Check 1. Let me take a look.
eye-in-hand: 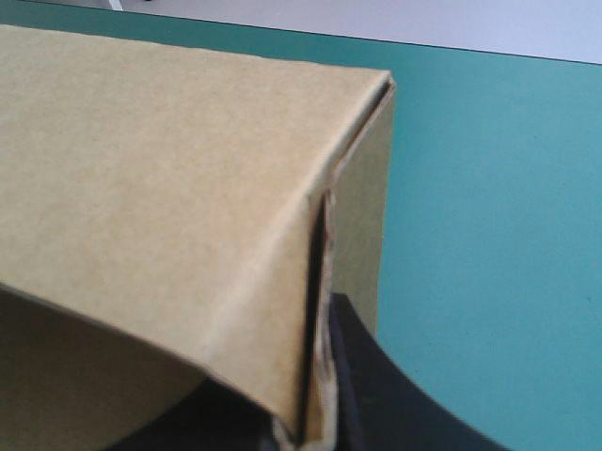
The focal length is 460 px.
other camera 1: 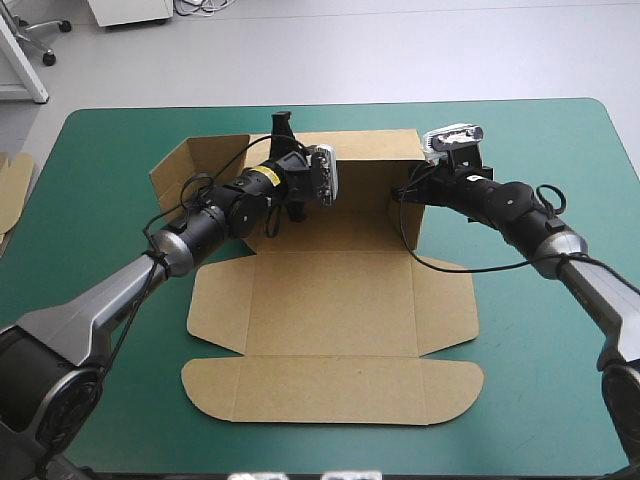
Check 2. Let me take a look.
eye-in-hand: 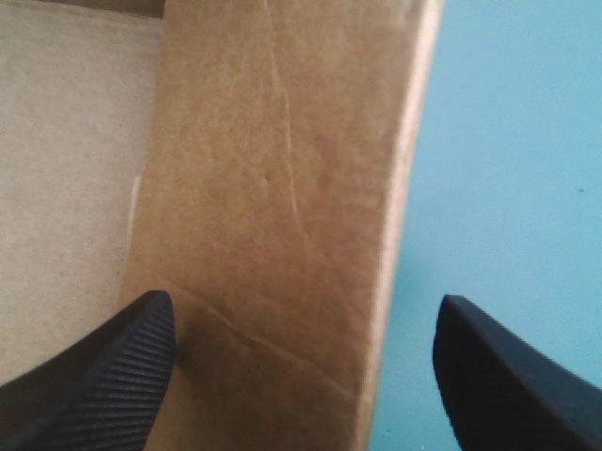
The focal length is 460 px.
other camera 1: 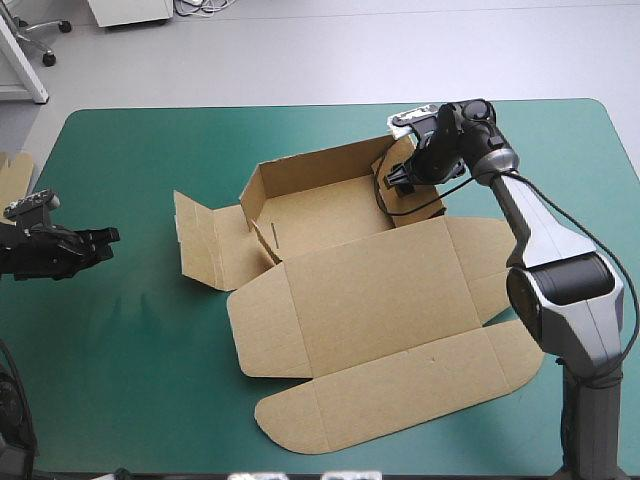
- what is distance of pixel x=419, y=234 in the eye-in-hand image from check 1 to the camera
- 29 centimetres.
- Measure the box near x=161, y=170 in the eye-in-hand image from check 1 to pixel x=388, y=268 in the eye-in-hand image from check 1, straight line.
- 21 centimetres.
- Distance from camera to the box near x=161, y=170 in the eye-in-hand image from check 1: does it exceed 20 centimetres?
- Nope.
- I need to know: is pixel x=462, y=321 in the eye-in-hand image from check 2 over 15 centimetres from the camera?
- Nope.
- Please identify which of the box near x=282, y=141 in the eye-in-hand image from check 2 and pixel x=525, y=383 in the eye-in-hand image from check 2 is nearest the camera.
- Pixel x=525, y=383 in the eye-in-hand image from check 2.
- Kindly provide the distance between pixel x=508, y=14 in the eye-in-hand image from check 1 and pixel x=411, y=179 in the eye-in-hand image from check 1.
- 21 centimetres.
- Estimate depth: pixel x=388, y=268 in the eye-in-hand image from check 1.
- 28 centimetres.
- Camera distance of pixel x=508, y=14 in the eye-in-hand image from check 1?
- 42 centimetres.
